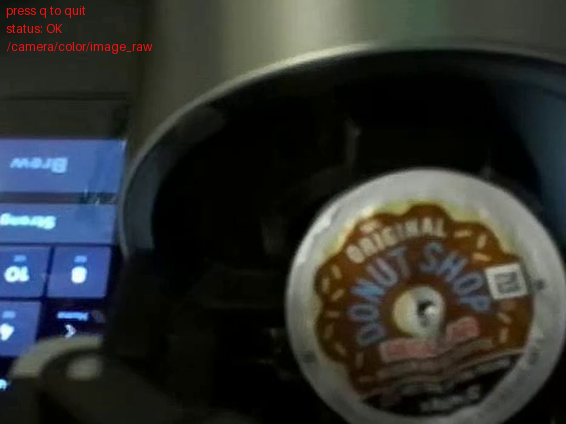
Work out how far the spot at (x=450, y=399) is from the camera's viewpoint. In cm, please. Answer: approximately 16.4cm
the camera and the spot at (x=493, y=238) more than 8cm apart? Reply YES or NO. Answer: YES
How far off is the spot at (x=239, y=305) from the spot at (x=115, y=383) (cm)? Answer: approximately 11.1cm
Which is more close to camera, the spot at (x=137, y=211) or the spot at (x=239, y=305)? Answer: the spot at (x=137, y=211)
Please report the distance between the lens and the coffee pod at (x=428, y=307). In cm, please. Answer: approximately 16.0cm
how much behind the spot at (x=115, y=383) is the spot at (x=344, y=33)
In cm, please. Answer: approximately 3.4cm
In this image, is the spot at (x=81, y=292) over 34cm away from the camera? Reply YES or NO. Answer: NO
